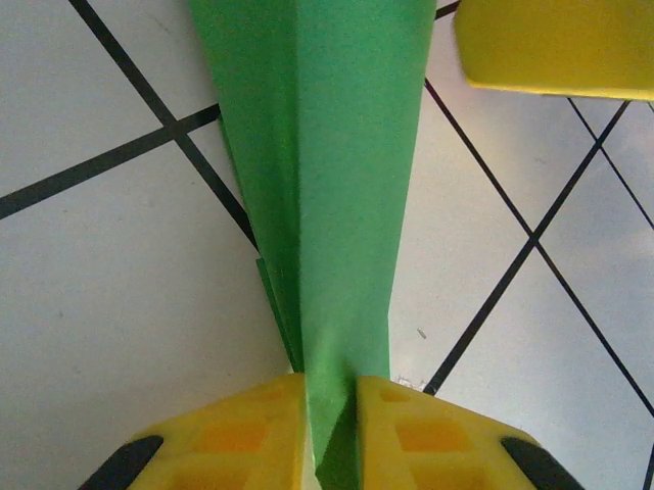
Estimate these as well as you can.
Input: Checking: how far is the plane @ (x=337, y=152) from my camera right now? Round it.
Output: About 12 cm.
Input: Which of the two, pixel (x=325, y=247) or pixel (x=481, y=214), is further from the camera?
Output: Pixel (x=481, y=214), it's more distant.
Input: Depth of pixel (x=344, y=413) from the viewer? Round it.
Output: Roughly 10 cm.
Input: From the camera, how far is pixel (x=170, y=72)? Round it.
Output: The depth is 11 cm.
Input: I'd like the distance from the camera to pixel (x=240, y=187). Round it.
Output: Pixel (x=240, y=187) sits about 11 cm away.
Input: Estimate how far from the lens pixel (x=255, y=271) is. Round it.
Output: That's 10 cm.
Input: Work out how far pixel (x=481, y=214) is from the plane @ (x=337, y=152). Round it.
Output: About 7 cm, straight-line.
